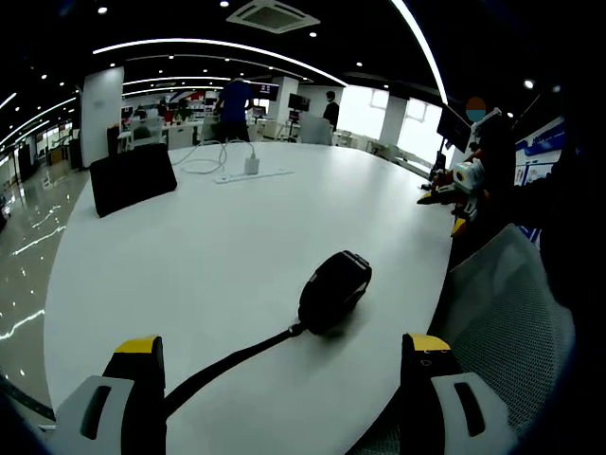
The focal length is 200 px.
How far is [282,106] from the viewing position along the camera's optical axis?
530.1 cm

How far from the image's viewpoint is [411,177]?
119.3 centimetres

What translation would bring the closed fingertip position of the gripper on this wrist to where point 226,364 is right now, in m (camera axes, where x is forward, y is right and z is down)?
(0.050, -0.070, 0.067)

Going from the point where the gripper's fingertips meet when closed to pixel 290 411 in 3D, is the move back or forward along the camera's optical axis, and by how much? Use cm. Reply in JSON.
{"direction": "forward", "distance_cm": 2.1}

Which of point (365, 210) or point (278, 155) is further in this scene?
point (278, 155)

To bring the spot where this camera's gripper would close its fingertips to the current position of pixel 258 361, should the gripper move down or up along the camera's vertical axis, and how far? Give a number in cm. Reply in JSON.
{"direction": "down", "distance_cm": 6.6}

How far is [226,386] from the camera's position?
147 millimetres

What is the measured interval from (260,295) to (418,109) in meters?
5.949

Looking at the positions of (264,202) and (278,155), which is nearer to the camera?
(264,202)

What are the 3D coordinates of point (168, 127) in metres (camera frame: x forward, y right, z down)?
(2.245, -1.868, -1.669)

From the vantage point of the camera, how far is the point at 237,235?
0.342 metres

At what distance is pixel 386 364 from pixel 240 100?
2.957 metres

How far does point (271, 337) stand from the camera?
20.2cm

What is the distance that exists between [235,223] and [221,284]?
0.153m

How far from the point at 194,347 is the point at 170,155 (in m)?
0.868

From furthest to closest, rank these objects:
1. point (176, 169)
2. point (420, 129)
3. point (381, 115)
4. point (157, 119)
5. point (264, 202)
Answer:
point (381, 115) > point (420, 129) > point (157, 119) > point (176, 169) > point (264, 202)

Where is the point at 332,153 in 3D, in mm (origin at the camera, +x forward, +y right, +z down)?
(1230, 263, -569)

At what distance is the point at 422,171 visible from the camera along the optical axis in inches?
82.08

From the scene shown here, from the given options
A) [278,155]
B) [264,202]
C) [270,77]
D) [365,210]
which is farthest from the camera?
[270,77]

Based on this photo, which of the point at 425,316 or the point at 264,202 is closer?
the point at 425,316

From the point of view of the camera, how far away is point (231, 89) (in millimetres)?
2054

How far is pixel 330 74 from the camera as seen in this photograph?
420.7 centimetres

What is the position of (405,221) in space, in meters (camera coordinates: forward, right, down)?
(0.528, 0.333, -0.053)

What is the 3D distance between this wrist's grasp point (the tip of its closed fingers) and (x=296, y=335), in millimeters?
105

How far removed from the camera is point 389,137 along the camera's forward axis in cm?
455.2

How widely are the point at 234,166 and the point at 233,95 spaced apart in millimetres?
2269

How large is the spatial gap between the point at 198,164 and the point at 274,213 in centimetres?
44.0
